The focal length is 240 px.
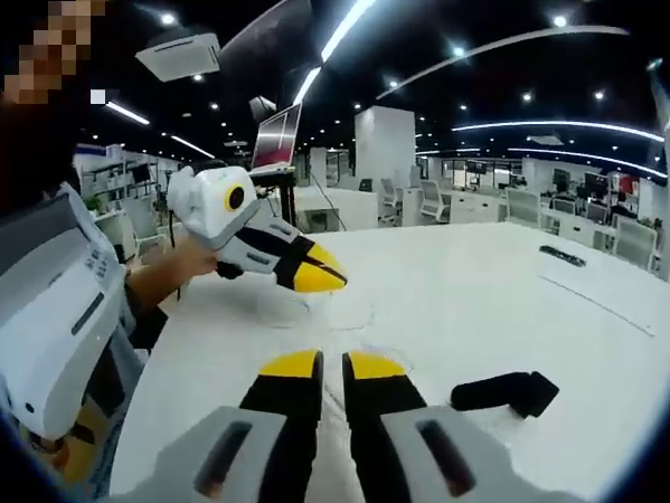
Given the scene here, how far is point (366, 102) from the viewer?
429.9 centimetres

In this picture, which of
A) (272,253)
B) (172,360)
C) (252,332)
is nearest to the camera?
(172,360)

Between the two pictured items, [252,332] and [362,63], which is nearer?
[252,332]

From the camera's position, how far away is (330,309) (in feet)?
0.867

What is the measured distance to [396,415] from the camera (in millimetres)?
55

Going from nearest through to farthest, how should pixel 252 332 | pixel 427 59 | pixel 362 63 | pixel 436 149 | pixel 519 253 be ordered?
pixel 252 332, pixel 519 253, pixel 427 59, pixel 362 63, pixel 436 149

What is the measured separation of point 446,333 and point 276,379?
0.621ft

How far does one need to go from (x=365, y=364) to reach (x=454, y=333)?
15.8cm

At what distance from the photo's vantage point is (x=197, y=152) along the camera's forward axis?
16.802 ft

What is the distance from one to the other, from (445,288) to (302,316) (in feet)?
0.650

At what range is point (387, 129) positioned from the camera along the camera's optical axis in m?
4.383

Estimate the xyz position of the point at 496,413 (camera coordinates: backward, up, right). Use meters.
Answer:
(-0.107, -0.113, 0.113)

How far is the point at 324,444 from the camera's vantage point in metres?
0.106

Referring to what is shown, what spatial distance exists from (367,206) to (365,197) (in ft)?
0.281

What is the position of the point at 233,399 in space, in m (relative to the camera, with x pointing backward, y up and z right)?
(-0.135, -0.107, -0.073)

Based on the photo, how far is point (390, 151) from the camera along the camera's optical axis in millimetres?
4479

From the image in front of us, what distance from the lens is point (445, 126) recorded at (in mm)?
4758

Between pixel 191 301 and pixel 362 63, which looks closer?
pixel 191 301

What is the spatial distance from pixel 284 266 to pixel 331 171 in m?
5.633

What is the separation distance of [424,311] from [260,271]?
0.603ft

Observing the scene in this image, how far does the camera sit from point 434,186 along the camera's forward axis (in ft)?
10.095

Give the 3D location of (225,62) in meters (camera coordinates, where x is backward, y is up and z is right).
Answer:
(-0.731, 0.869, -0.499)

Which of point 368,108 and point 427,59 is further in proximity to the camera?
point 368,108
